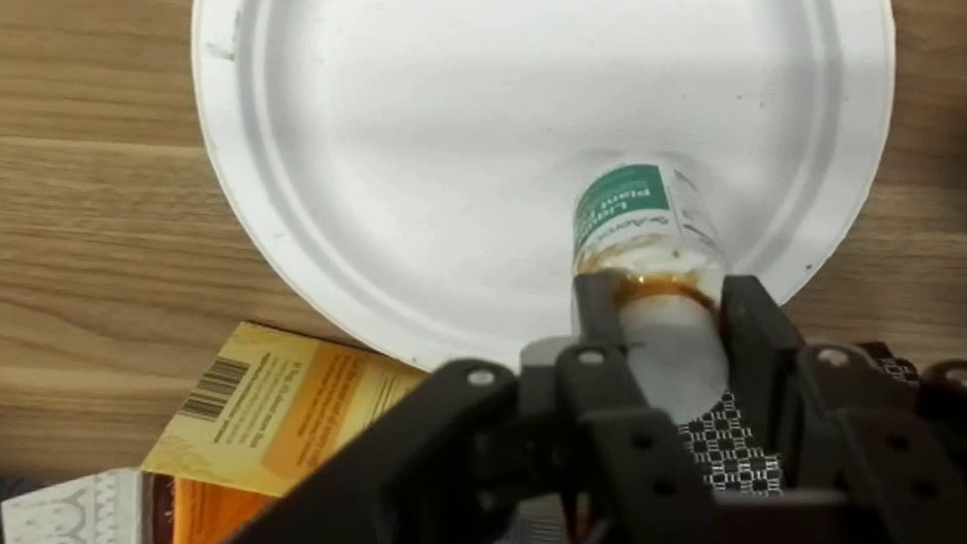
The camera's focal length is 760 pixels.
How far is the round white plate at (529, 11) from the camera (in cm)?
23.8
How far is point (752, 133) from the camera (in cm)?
25.6
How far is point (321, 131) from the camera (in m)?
0.27
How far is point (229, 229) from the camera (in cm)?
28.8
